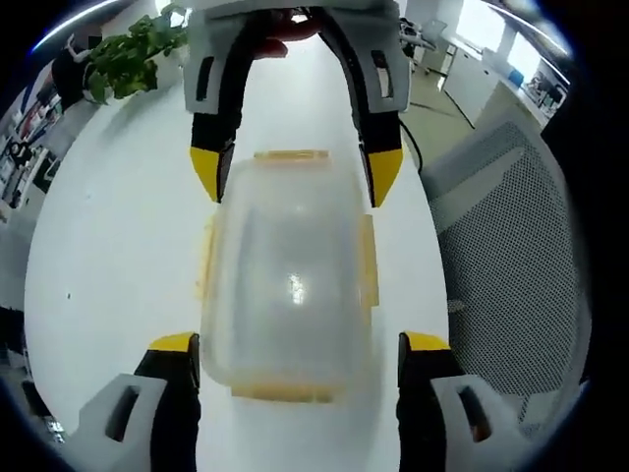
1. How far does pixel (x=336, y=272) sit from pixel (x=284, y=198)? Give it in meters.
Around 0.100 meters.
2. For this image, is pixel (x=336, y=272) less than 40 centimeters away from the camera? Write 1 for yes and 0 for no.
1
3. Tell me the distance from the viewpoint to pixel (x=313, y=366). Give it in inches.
Around 6.6 inches.
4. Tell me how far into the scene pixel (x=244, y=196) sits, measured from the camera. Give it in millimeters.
Around 232 millimeters.
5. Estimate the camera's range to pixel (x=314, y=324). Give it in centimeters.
Around 18.1 centimeters.
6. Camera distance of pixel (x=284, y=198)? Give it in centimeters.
Around 23.0 centimeters.
